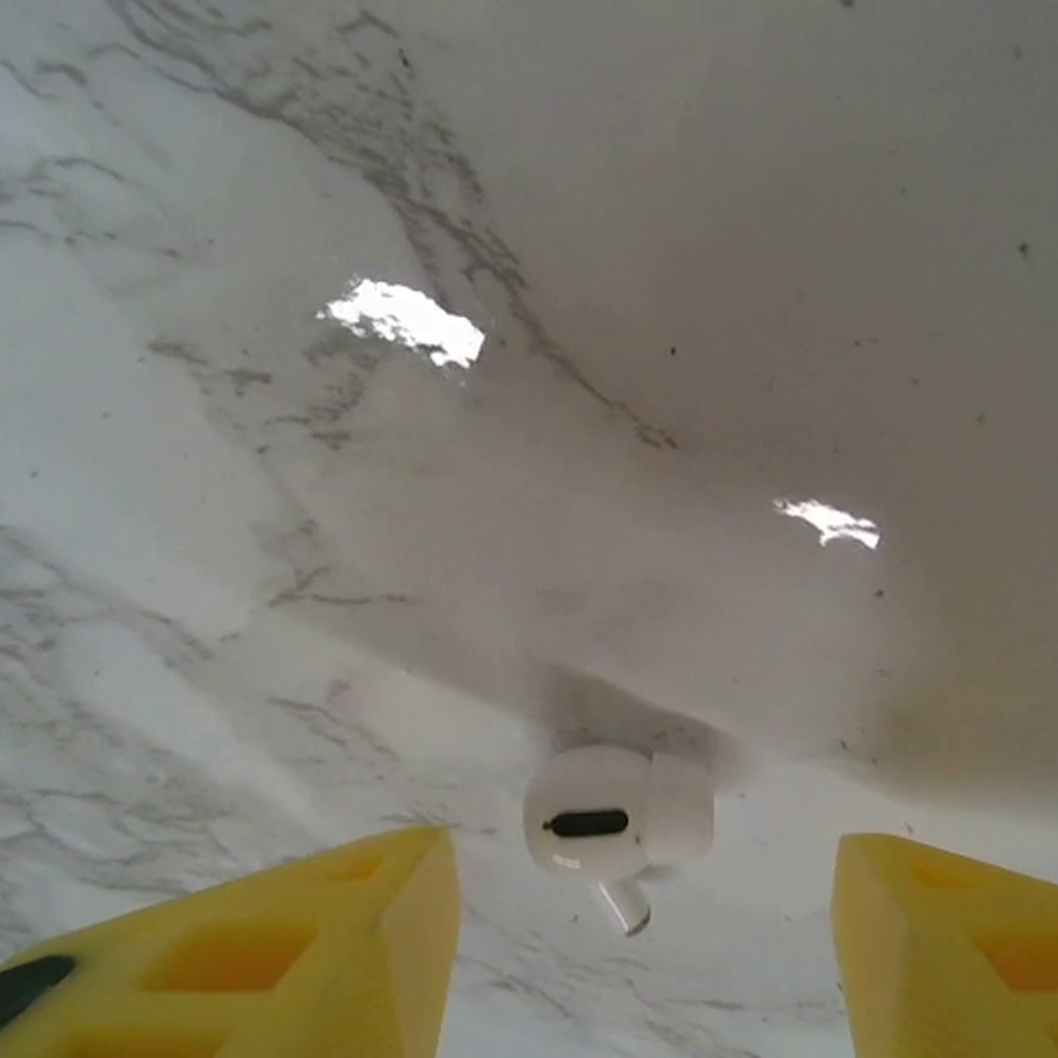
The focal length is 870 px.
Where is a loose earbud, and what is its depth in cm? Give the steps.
Position in the image: (613, 821)
Endpoints: (550, 761), (677, 862)
Size in pixels = √((677 - 550)² + (862 - 761)²) = 162 px
Real size ≈ 1.9 cm
Depth = focal length × real size / size in pixels = 870 × 1.9 / 162 = 10.2 cm
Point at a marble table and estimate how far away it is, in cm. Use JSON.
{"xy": [970, 309], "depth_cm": 6.9}
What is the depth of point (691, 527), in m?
0.086
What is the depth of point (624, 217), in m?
0.070
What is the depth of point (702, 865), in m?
0.115
